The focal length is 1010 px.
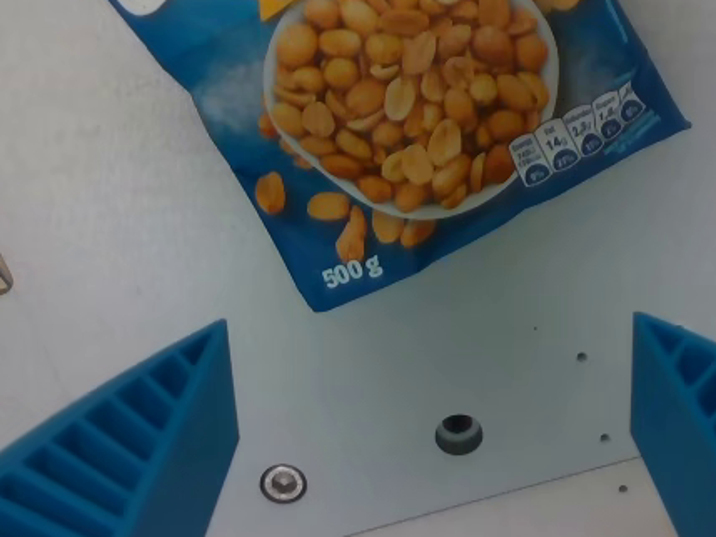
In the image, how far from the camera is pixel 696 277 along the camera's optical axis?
31.3 cm

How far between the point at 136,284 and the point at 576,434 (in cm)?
15.3

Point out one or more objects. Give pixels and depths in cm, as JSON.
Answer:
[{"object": "blue glossy peanut bag", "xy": [384, 59], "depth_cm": 27.0}, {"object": "grey metal table", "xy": [69, 192], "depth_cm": 31.0}]

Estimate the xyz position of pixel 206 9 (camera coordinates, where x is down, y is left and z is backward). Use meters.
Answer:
(-0.068, 0.039, -0.269)

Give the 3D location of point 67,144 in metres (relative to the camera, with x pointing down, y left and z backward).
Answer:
(-0.036, 0.084, -0.304)

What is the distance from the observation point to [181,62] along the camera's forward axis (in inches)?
10.95

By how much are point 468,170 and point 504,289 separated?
47 mm

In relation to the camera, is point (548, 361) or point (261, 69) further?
point (548, 361)

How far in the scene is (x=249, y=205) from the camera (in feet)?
1.016

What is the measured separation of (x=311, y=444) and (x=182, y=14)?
0.488 feet

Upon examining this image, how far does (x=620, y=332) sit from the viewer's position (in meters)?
0.322

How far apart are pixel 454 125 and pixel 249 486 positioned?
148mm

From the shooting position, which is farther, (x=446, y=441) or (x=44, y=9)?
(x=446, y=441)

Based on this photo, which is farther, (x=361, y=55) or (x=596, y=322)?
(x=596, y=322)

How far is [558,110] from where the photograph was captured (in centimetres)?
27.7

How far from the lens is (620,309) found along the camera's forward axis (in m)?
0.319

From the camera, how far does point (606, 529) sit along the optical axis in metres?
0.353

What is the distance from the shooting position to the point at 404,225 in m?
0.297
